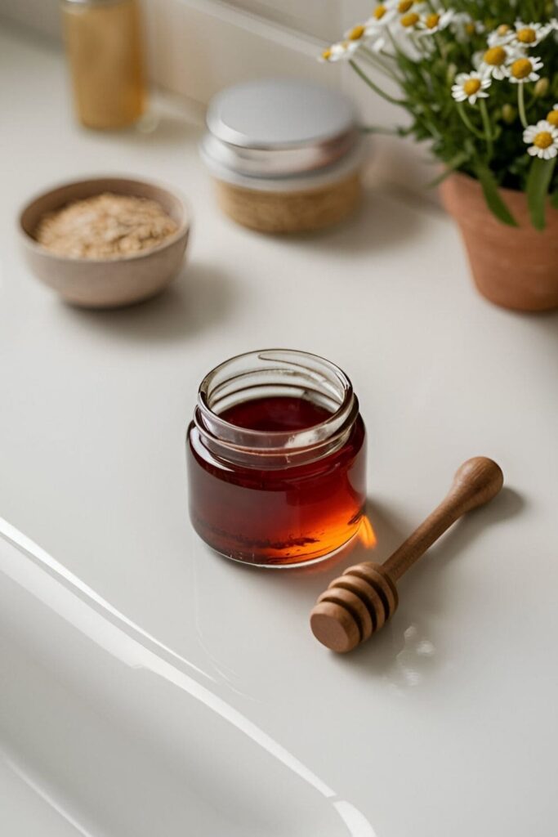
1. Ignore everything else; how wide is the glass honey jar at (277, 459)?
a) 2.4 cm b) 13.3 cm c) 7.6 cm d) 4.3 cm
c
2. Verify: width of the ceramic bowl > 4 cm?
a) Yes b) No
a
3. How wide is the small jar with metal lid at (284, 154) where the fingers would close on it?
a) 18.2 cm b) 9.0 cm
b
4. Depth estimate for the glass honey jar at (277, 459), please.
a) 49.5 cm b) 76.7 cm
b
